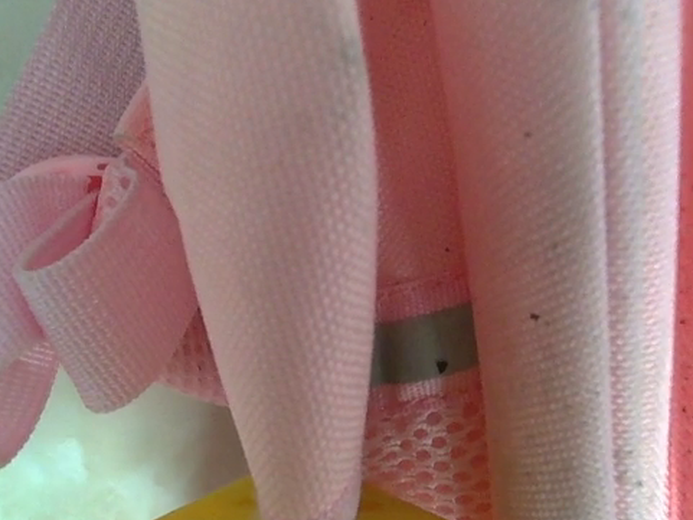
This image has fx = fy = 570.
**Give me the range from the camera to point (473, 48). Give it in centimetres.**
6.5

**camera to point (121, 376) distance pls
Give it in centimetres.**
7.7

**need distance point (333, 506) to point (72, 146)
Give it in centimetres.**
6.5

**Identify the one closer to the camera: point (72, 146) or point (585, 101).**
point (585, 101)

